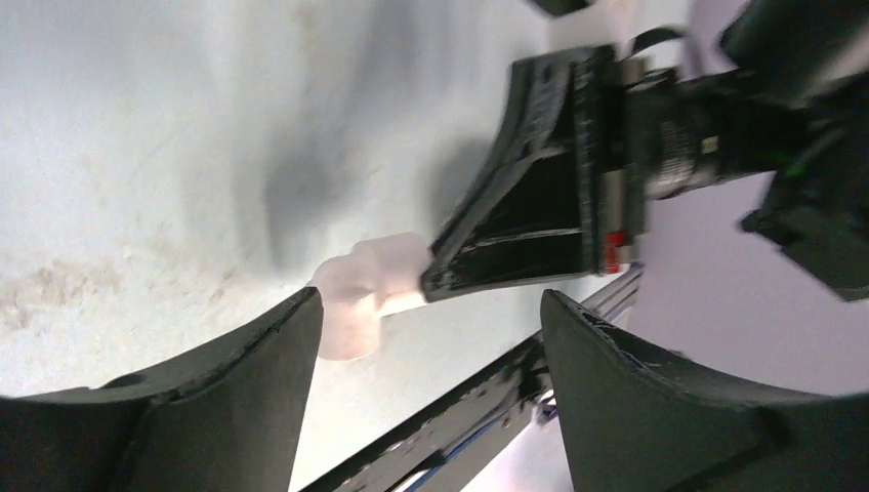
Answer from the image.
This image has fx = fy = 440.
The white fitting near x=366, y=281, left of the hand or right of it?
Left
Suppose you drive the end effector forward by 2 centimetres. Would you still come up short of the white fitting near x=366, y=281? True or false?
True
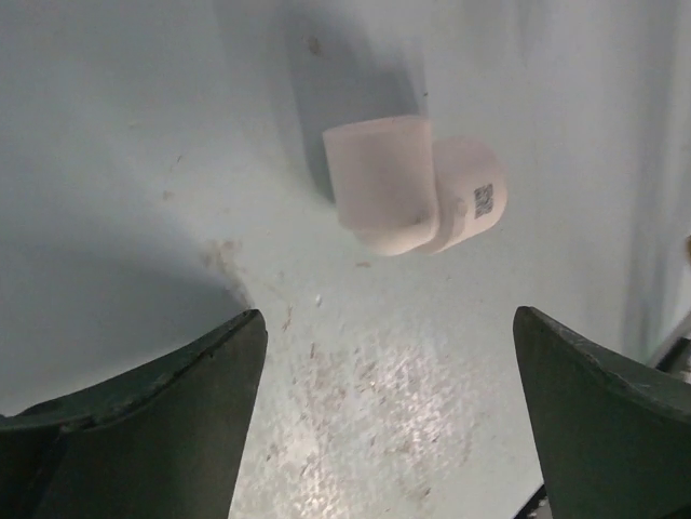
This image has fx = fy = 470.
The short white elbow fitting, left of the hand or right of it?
Right
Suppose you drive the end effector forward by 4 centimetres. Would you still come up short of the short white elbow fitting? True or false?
False
